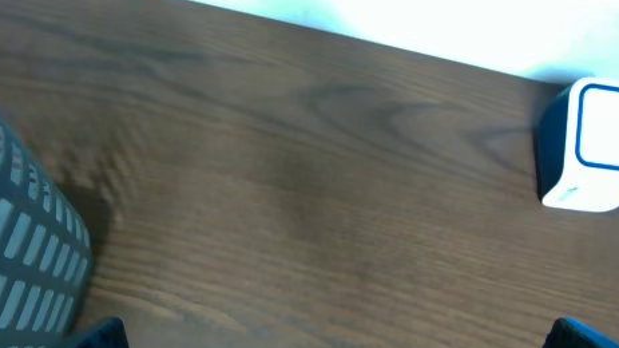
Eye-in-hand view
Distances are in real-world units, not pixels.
Euclidean the spot at pixel (388, 212)–the spot at pixel (447, 26):
0.224 metres.
measured depth of the spot at pixel (388, 212):
0.449 metres.
the spot at pixel (476, 303) distance from lens:
0.417 metres.
measured depth of the spot at pixel (262, 145):
0.468 metres.
the spot at pixel (177, 157) distance from the spot at pixel (330, 97):
0.180 metres.
the spot at pixel (500, 261) → the spot at pixel (262, 145) length:
0.277 metres.
the spot at pixel (447, 26) distance to camera:
0.488 metres.
the spot at pixel (330, 97) distance from lens:
0.498 metres.
